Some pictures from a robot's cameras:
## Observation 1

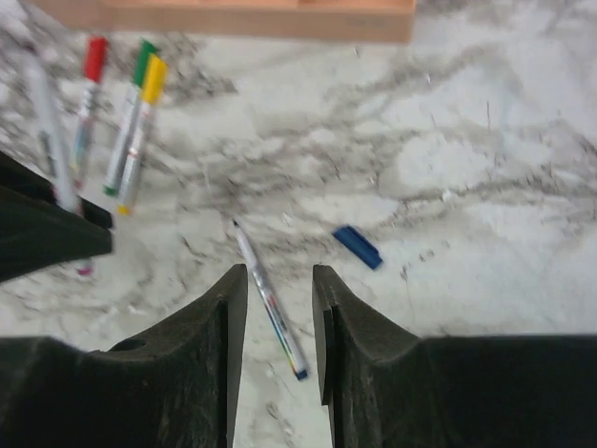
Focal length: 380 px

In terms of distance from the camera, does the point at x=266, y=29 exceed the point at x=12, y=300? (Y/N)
N

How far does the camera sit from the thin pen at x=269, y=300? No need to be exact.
I'd say 290 mm.

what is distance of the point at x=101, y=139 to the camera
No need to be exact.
The point at x=101, y=139 sits about 343 mm away.

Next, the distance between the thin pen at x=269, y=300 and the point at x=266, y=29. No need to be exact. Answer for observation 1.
I get 215 mm.

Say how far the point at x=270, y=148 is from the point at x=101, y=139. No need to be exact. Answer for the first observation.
It comes to 163 mm.

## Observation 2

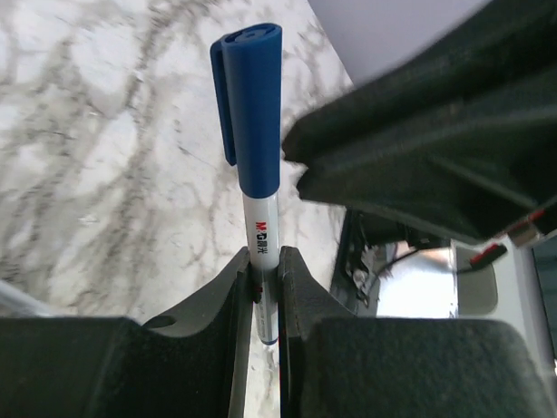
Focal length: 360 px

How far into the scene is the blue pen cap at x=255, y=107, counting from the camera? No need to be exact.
74 mm from the camera.

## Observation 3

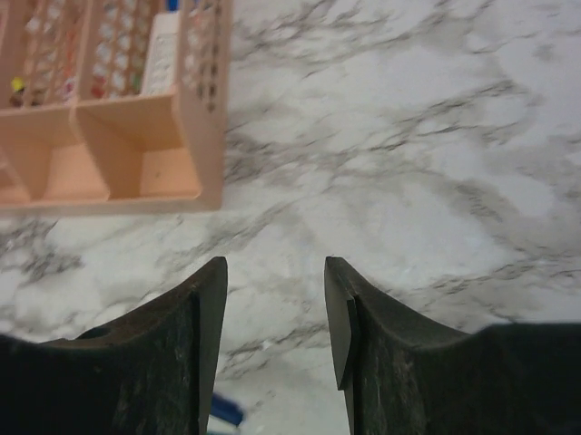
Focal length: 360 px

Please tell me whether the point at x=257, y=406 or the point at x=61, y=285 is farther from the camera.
Probably the point at x=61, y=285.

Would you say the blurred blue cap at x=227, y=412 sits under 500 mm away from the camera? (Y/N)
Y

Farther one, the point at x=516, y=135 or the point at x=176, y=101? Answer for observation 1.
The point at x=176, y=101 is more distant.

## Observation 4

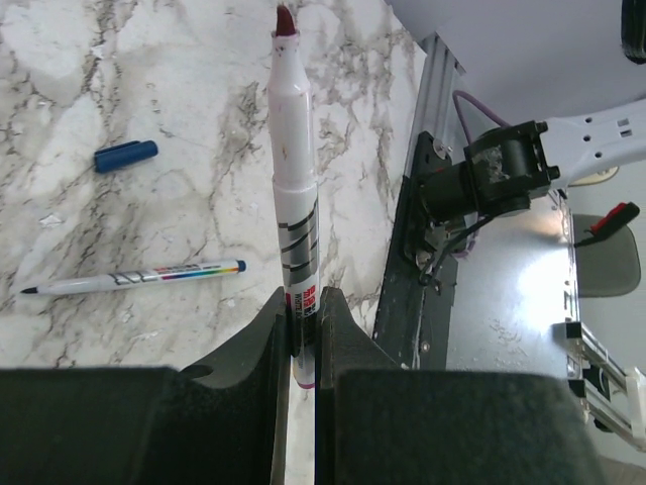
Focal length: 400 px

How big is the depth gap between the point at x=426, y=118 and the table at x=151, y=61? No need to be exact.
The point at x=426, y=118 is farther by 266 mm.

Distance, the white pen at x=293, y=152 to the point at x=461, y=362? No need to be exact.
Somewhere around 460 mm.

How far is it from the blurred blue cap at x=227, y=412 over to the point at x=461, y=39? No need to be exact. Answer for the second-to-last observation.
Straight line: 363 mm.

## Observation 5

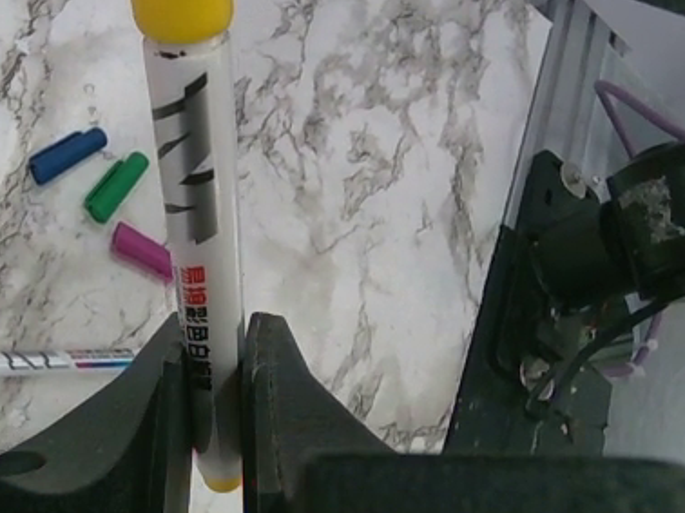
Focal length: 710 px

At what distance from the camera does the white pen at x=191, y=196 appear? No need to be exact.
It's roughly 87 mm from the lens.

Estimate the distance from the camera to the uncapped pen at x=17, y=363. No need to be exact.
It's 273 mm away.

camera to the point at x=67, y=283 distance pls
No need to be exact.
About 306 mm.

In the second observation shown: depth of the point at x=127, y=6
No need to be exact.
It's 279 mm away.

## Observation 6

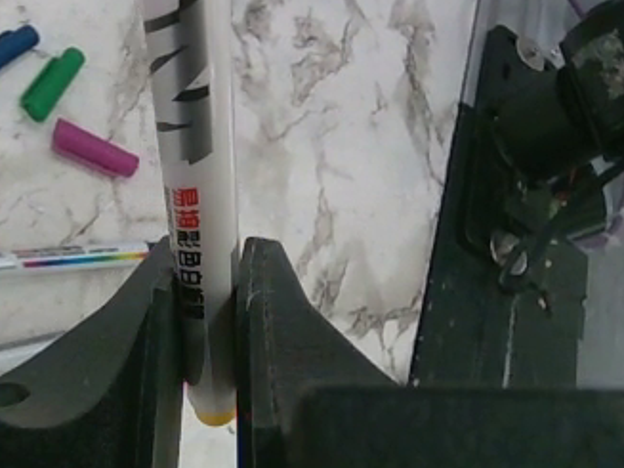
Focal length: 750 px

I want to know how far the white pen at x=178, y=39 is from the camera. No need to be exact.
83 mm, roughly.

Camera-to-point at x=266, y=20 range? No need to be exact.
434 mm.

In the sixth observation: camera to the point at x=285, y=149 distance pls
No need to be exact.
About 411 mm from the camera.

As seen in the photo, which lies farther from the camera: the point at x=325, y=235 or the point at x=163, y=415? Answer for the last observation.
I think the point at x=325, y=235.

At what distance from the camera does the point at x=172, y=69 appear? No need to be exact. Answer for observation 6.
Looks like 85 mm.

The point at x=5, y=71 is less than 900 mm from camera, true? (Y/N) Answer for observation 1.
Y

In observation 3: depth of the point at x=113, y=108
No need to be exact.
Approximately 260 mm.

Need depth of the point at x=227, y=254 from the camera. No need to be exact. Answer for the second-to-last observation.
97 mm.

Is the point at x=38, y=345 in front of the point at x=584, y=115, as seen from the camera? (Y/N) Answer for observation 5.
Y

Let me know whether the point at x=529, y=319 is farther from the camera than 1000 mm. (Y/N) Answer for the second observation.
Y

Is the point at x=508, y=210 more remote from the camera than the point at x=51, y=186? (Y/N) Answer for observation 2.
N

